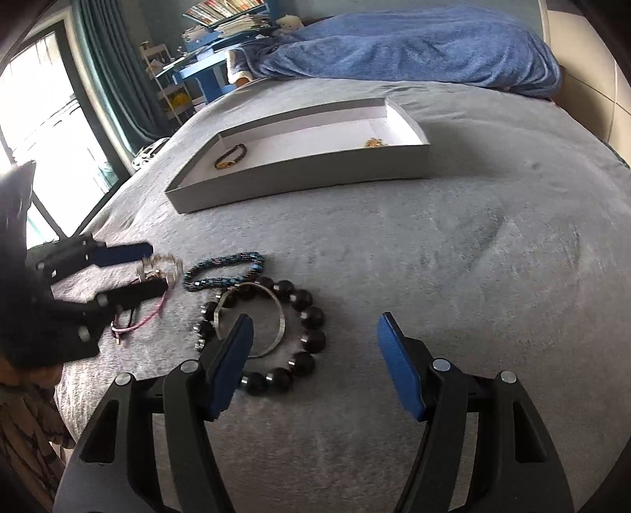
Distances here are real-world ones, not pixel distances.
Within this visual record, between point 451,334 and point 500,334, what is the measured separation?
34mm

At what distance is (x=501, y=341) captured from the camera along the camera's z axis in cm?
10.4

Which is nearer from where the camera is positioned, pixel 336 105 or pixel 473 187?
pixel 473 187

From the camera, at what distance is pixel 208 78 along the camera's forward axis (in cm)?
142.6

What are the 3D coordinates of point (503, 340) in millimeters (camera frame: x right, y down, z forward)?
(111, 48, 104)

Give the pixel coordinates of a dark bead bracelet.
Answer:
[312, 339]

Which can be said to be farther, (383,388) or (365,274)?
(365,274)

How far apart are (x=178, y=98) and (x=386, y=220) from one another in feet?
7.762

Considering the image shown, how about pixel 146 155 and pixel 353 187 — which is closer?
pixel 353 187

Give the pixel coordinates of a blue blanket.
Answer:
(414, 43)

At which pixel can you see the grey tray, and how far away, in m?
(300, 182), 0.227 m

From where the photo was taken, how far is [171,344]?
0.150m

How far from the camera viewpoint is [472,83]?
520 millimetres

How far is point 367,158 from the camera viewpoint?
0.203m

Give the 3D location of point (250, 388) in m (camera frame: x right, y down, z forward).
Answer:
(-0.034, 0.071, 0.116)

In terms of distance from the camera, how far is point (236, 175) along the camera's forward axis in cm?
22.2

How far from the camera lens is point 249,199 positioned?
9.75 inches

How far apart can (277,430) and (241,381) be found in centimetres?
3.4

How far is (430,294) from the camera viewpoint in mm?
137

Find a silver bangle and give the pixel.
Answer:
(282,316)

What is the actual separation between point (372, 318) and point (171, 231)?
0.786 feet

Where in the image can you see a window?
(40, 138)
